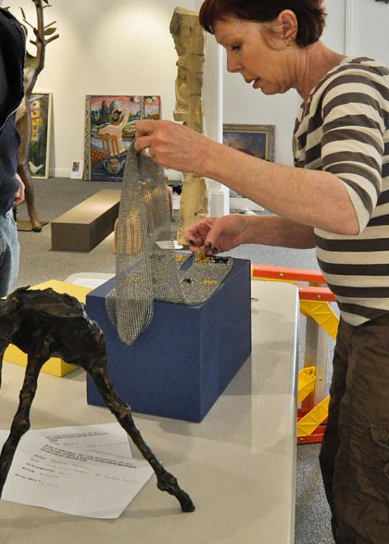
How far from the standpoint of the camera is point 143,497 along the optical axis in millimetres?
1263

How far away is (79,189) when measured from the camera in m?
10.5

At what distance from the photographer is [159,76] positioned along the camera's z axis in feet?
36.0

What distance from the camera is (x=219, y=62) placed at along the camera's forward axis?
7593 mm

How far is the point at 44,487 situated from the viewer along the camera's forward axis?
128 cm

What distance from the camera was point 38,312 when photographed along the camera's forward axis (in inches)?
47.8

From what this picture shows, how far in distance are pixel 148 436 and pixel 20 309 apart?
0.39m

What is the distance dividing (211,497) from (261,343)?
73 centimetres

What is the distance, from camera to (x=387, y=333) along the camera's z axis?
1.58 m

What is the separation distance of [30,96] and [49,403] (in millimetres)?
6388

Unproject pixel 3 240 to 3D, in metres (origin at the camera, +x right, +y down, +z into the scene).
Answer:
(-0.53, -0.09, 2.40)

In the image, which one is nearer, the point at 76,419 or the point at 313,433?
the point at 76,419

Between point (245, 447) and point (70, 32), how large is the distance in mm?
10358

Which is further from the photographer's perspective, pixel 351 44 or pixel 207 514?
pixel 351 44

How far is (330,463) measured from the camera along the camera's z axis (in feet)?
6.61

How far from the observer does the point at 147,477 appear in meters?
1.31

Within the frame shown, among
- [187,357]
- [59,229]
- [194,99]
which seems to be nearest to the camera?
[187,357]

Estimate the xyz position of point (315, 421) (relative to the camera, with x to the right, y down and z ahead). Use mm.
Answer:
(489, 607, 3490)

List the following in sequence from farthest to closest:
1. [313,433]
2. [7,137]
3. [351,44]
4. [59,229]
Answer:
[351,44] → [59,229] → [313,433] → [7,137]

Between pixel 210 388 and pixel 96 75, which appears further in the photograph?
pixel 96 75

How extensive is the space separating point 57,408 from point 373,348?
60cm

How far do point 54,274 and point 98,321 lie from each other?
4.87 meters

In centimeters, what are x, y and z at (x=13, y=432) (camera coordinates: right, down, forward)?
(-25, 22, 119)
